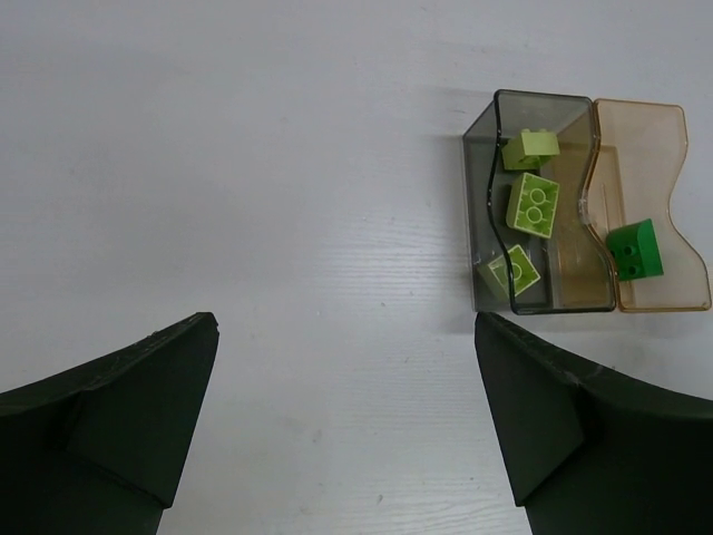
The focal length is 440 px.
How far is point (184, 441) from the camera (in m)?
0.124
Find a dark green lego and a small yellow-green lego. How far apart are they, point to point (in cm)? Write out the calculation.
Dark green lego: pixel (632, 244), depth ≈ 34.9 cm
Small yellow-green lego: pixel (528, 149), depth ≈ 33.9 cm
Offset across the image ≈ 11.4 cm
Depth offset = 34.9 − 33.9 = 1.0 cm
Distance = √(offset across the image² + depth offset²) = √(11.4² + 1.0²) = 11.4 cm
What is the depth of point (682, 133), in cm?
33.5
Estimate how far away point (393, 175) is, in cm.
35.1
